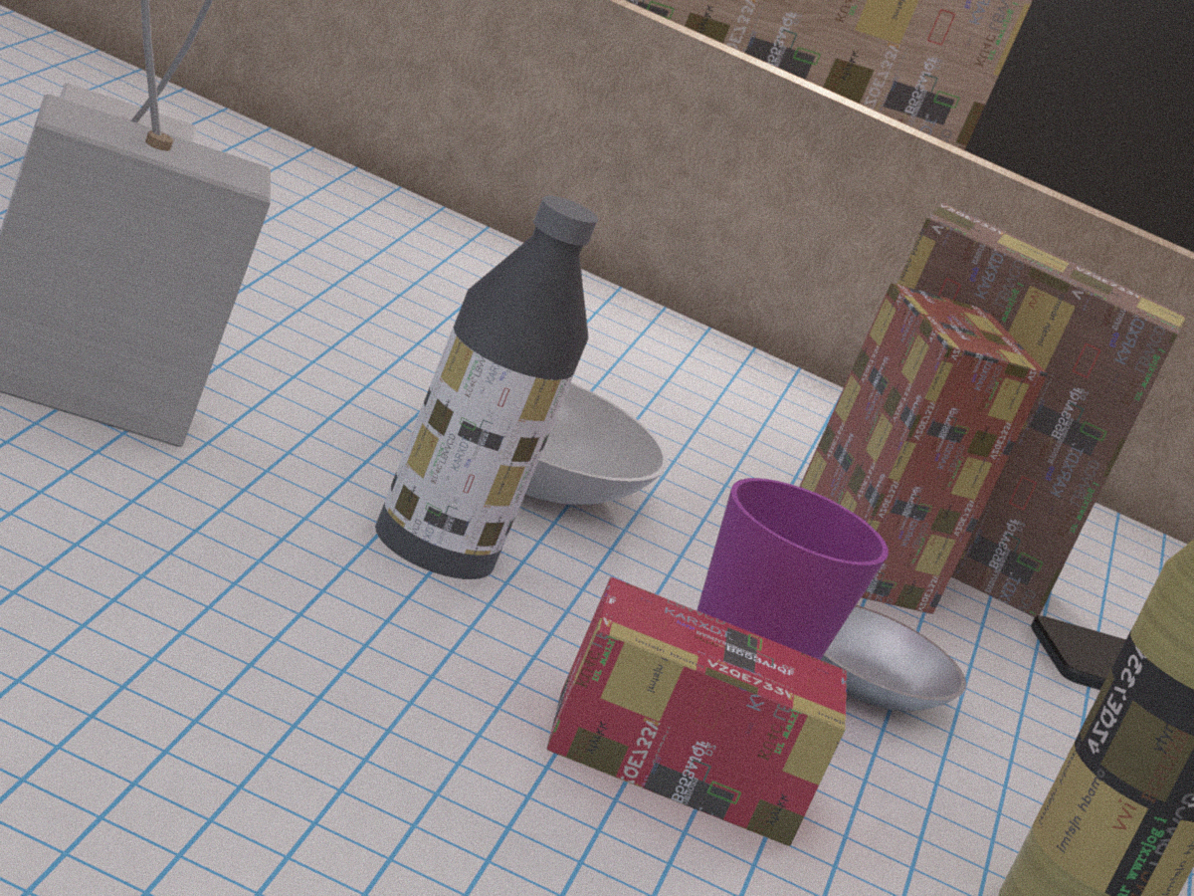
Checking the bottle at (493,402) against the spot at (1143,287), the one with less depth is the bottle at (493,402).
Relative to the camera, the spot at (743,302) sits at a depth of 2.04 meters.
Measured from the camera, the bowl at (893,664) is 1.57 meters away.
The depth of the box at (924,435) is 1.61 meters.
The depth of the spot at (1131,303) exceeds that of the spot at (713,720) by 0.38 meters.
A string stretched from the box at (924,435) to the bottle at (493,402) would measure 0.31 meters.
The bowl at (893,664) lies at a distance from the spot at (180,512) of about 0.41 meters.
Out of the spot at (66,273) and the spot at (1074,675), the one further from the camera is the spot at (1074,675).
